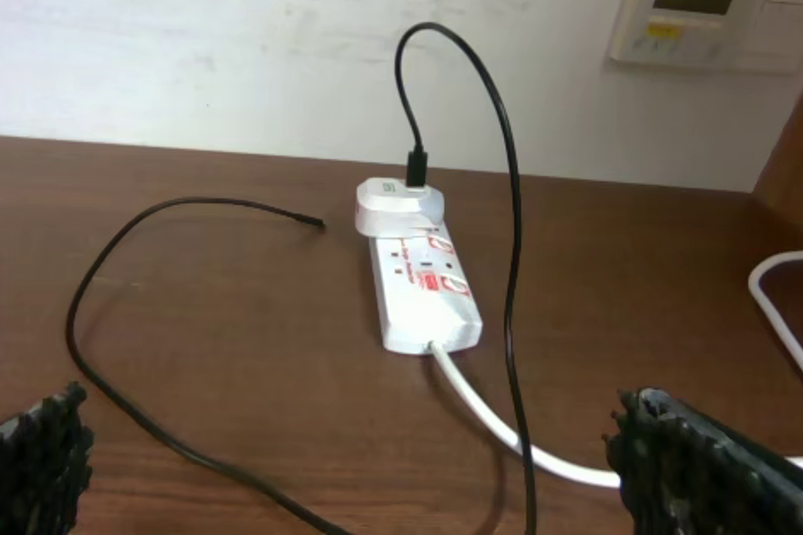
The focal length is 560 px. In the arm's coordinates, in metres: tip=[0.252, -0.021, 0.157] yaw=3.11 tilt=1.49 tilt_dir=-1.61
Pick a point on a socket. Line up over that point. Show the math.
Socket: at (421, 282)
Where the gripper would land: below the image
Gap right in the image ~ 0.059 m
Gap up in the image ~ 0.254 m
Image right, in the arm's axes = (cos(yaw), sin(yaw)) = (cos(3.11), sin(3.11)) = (-1.000, 0.032)
Image up, in the arm's axes = (-sin(yaw), cos(yaw)) = (-0.032, -1.000)
Move = gap right * image right + gap up * image up = 0.059 * (-1.000, 0.032) + 0.254 * (-0.032, -1.000) = (-0.067, -0.252) m
Goal = tip + move = (0.252, -0.021) + (-0.067, -0.252) = (0.185, -0.273) m
Distance to move = sqrt((-0.067)**2 + (-0.252)**2) = 0.261 m
Lined up before moving (within 0.02 m)? 0.261 >= 0.02, so no
